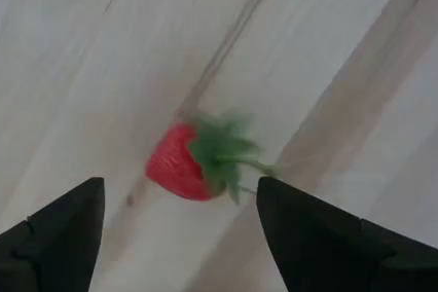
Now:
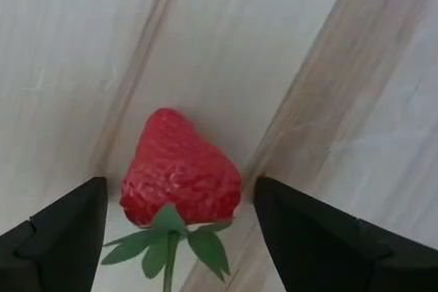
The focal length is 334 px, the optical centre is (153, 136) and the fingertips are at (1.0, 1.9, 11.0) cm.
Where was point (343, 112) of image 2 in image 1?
[334, 153]
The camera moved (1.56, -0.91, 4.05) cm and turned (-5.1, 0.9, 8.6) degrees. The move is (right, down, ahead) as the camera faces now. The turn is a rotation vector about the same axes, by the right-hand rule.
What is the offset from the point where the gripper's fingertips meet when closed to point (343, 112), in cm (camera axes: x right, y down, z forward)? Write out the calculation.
Same point in image 1: (334, 153)
Lens distortion: small
With the camera's turn undone = (334, 153) rotated by (5.1, -0.9, -8.6) degrees = (326, 97)
Disparity in x = 326 − 343 = -17 px
Pixels from centre = 326 − 153 = 173 px
Depth = (focal length × move right − pixels from centre × move ahead) ÷ disparity = (334 × 1.56 − 173 × 4.05) ÷ (-17) = (521.04 − 700.65) ÷ (-17) = -179.61 ÷ (-17) = 10.6 cm
Right of the camera = (x − centre x) × depth ÷ focal length = (343 − 153) × 10.6 ÷ 334 = 6.0 cm
Down from the camera = (y − centre y) × depth ÷ focal length = (112 − 136) × 10.6 ÷ 334 = -0.8 cm
From the fingertips = (right, down, depth) − fingertips = (6.0, -0.8, 10.6) − (1.0, 1.9, 11.0) = (5.0, -2.7, -0.4) cm
Between the fingers? no
